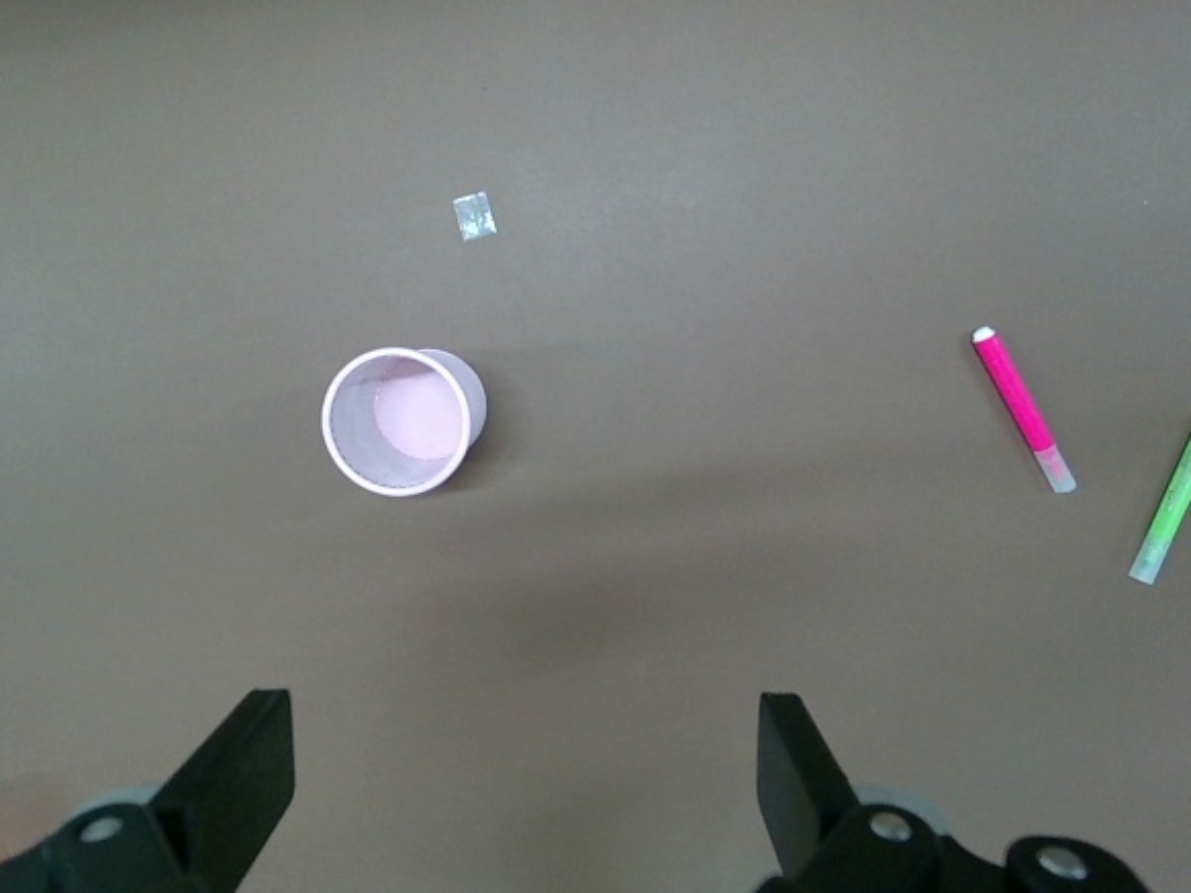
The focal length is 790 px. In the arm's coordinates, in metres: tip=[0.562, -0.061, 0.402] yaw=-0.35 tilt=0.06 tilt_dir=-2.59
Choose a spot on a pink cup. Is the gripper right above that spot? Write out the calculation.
Pink cup: pixel (399, 424)
Spot straight below the gripper: (586, 420)
Gap right in the picture ≈ -0.135 m
Gap up in the picture ≈ -0.001 m
Picture right, in the arm's axes = (cos(yaw), sin(yaw)) = (cos(-0.35), sin(-0.35)) = (0.939, -0.343)
Picture up, in the arm's axes = (-sin(yaw), cos(yaw)) = (0.343, 0.939)
Move = gap right × picture right + gap up × picture up = -0.135 × (0.939, -0.343) + (-0.001) × (0.343, 0.939) = (-0.127, 0.045) m
Goal = tip + move = (0.562, -0.061) + (-0.127, 0.045) = (0.435, -0.016) m
Length of the move = √((-0.127)² + 0.045²) = 0.135 m
Lined up (within 0.02 m)? 0.135 ≥ 0.02, so no
